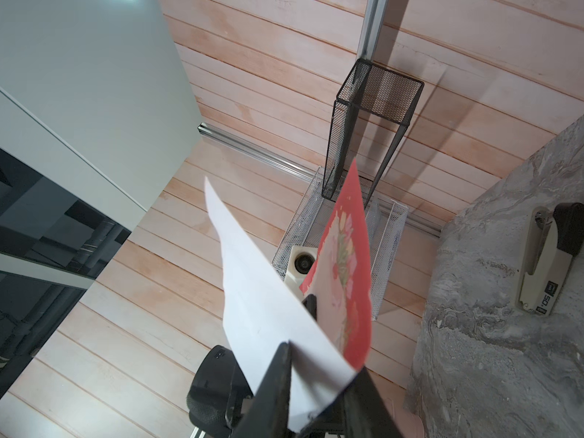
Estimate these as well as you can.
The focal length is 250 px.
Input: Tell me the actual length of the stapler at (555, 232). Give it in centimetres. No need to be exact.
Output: 15 cm end to end.
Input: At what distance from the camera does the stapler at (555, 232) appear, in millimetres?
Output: It's 328 mm away.
